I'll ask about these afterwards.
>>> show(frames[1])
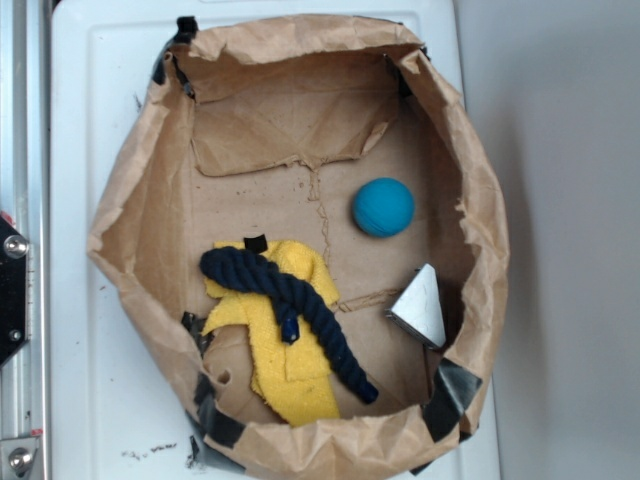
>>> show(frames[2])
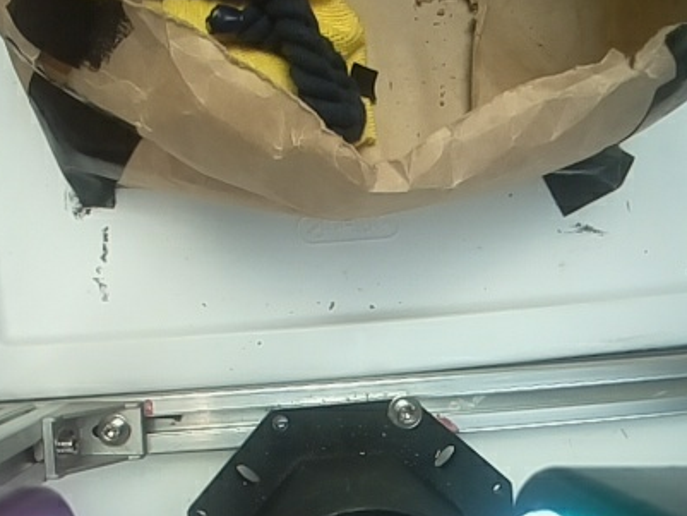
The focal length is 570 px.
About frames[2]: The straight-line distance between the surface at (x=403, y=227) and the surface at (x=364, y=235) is two centimetres.
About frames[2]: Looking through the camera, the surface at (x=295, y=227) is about twenty-eight centimetres away.
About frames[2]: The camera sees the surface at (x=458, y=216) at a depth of twenty-nine centimetres.
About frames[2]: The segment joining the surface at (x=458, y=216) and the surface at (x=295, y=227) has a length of eight centimetres.
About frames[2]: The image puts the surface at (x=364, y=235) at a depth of twenty-eight centimetres.
